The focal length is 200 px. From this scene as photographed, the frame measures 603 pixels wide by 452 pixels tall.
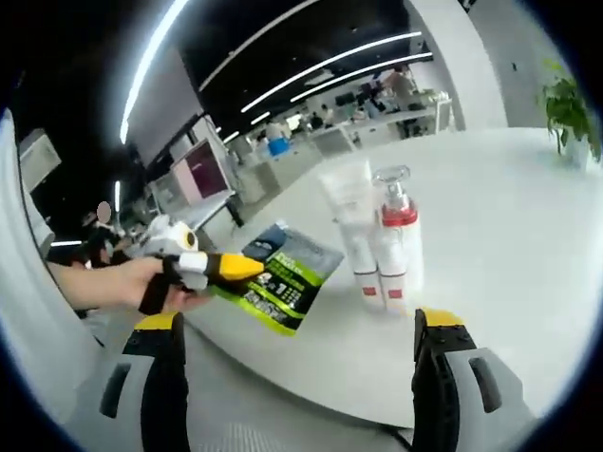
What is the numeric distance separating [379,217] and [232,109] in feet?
16.41

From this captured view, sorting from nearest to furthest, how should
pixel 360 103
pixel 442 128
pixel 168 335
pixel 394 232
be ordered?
1. pixel 168 335
2. pixel 394 232
3. pixel 442 128
4. pixel 360 103

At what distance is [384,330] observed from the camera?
20.8 centimetres

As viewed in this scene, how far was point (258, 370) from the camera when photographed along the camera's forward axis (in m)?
0.22

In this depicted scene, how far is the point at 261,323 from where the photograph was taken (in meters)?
0.30

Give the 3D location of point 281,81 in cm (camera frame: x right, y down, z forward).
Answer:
(-42.6, -320.5, 361.3)

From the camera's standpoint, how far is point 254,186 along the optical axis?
374.5 cm

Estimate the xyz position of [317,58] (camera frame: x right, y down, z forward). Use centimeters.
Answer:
(35.9, -353.0, 315.2)

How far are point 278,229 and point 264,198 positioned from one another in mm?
3554

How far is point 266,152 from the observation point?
3224 mm

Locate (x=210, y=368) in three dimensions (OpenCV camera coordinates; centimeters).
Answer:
(-14.7, 23.3, 24.2)

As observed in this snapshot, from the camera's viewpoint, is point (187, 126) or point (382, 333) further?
point (187, 126)

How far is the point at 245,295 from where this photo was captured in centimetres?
20.2

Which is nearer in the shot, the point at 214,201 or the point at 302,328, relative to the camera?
the point at 302,328

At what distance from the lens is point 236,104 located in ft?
12.90

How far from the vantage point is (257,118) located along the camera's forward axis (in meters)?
4.25

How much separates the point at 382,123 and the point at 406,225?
2405mm

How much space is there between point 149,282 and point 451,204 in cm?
55.4

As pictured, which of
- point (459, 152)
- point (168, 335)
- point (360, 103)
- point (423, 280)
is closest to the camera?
point (168, 335)

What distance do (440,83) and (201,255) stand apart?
17.216 ft

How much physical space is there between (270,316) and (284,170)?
3.00m

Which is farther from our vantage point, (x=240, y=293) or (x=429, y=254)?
(x=429, y=254)

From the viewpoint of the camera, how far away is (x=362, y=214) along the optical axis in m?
0.21
